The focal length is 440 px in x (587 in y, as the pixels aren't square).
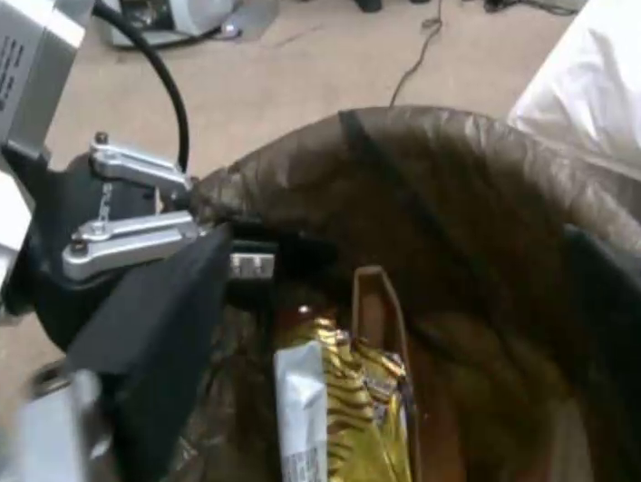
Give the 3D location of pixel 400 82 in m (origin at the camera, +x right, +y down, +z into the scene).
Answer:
(0.244, -0.360, 1.315)

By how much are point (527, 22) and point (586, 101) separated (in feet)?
3.10

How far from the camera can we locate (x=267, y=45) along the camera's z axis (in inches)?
61.82

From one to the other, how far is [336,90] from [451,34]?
18.13 inches

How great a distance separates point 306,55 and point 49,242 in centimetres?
134.9

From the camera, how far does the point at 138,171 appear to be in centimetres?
25.2

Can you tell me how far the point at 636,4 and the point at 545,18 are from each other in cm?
99.6

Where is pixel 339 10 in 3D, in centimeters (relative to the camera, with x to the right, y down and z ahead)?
(7.6, -65.7, 167.1)

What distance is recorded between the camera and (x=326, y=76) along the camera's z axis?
138.6 centimetres

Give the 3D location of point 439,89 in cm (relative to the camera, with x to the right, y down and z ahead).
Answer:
(35.3, -33.6, 127.3)

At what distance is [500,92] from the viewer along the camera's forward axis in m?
1.23

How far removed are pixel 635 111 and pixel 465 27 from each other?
96.6 cm

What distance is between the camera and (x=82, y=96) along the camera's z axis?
1.71 metres

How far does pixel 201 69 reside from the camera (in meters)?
1.52

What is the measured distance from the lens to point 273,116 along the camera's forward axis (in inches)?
50.69

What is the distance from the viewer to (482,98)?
1.22 m

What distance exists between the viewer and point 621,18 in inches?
23.76
